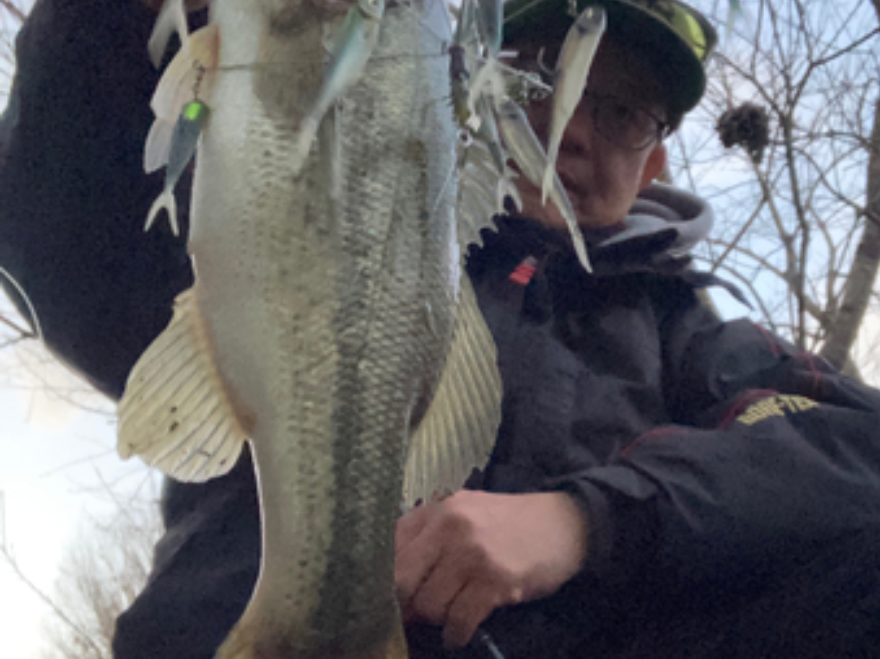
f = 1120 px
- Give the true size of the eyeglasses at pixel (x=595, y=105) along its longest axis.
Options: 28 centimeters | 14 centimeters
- 14 centimeters
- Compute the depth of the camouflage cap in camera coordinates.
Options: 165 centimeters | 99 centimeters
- 99 centimeters
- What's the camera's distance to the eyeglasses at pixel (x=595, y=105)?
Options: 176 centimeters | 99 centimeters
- 99 centimeters
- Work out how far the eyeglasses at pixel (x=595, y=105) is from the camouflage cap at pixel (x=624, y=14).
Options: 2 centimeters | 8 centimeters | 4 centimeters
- 8 centimeters
